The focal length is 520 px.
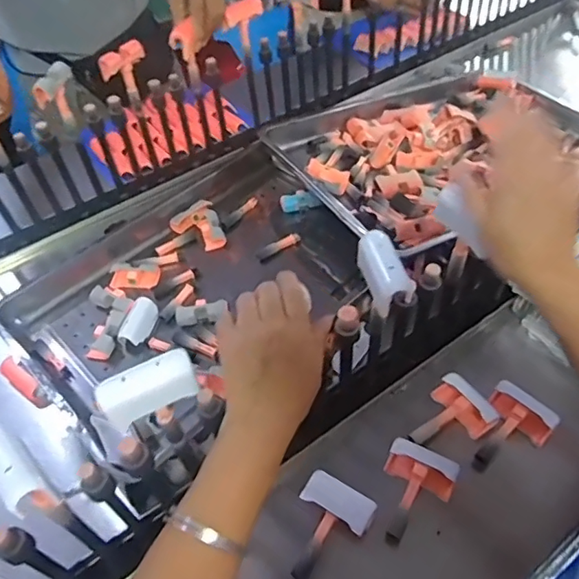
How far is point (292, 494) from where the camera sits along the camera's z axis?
569 millimetres

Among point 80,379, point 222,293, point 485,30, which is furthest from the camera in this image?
point 485,30

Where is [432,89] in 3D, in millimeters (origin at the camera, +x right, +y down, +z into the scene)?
(302, -425, 1107)

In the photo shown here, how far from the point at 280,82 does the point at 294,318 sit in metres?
0.76

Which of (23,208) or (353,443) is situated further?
(23,208)

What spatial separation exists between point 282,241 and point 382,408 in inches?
12.97

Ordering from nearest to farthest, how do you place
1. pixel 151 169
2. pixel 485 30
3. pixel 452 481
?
pixel 452 481
pixel 151 169
pixel 485 30

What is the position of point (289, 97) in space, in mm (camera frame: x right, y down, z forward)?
(-1, -395, 1077)

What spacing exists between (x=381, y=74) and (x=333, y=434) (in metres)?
0.90

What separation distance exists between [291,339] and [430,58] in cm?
105.7

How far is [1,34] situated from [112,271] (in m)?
0.76

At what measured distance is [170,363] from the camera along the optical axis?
41.6cm

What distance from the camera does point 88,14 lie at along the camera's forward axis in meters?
1.12

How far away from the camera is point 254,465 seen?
0.38 meters

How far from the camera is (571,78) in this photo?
4.961ft

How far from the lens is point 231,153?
3.383 ft

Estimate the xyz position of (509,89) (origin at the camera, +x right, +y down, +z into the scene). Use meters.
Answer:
(0.452, -0.413, 1.075)

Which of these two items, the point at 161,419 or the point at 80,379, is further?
the point at 80,379

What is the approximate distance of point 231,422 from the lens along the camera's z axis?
38.8 centimetres

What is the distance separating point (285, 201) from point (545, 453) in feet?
1.82

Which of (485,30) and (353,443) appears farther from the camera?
(485,30)

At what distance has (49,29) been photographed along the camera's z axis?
3.717 feet

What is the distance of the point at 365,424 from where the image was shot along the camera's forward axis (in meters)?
0.66
